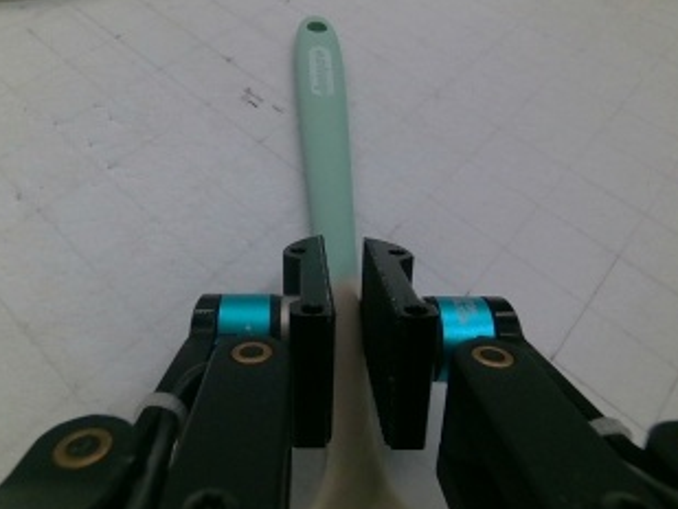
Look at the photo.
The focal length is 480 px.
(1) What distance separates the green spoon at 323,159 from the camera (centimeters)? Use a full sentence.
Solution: The depth at the green spoon at 323,159 is 13.3 cm.
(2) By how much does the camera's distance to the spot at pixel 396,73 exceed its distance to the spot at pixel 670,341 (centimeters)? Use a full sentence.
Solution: Taking the spot at pixel 670,341 as the reference, the spot at pixel 396,73 is farther away by 4.2 cm.
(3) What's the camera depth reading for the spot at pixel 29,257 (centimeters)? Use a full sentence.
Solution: Measured from the camera, the spot at pixel 29,257 is 11.0 cm away.
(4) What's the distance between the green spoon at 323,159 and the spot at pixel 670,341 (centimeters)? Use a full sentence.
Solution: Between the green spoon at 323,159 and the spot at pixel 670,341, the distance is 9.8 cm.
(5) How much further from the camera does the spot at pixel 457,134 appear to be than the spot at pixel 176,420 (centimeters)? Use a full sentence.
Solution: In this image, the spot at pixel 457,134 is behind the spot at pixel 176,420 by roughly 9.0 cm.
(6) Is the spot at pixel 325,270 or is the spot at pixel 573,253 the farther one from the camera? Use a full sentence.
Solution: Between the spot at pixel 325,270 and the spot at pixel 573,253, the one lying at greater depth is the spot at pixel 573,253.
